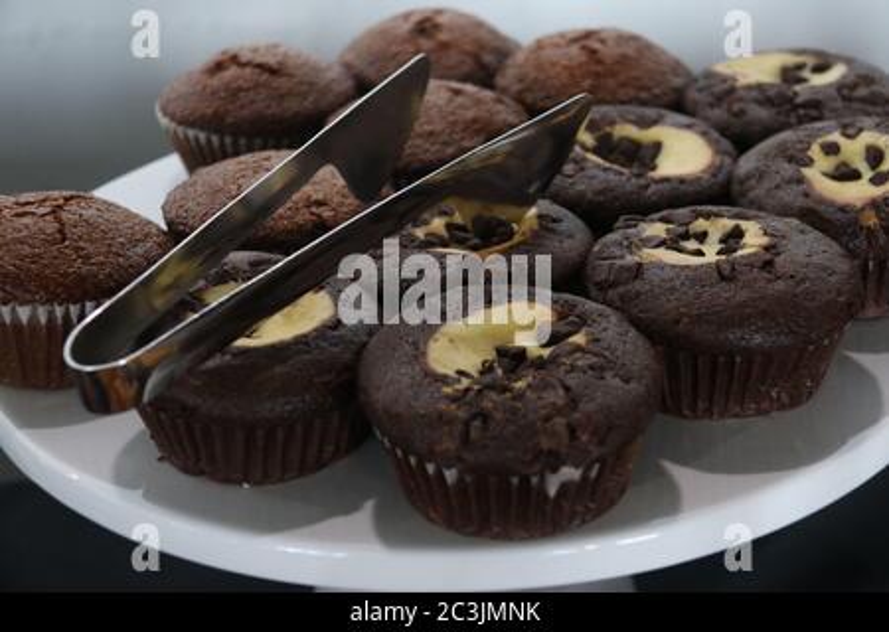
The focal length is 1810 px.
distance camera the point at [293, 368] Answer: About 0.487 m.
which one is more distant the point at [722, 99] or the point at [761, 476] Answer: The point at [722, 99].
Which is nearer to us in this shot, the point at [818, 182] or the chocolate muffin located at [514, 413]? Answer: The chocolate muffin located at [514, 413].
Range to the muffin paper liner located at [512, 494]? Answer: About 0.467 m.
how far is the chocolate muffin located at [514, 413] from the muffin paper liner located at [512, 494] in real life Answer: About 0.022 m.
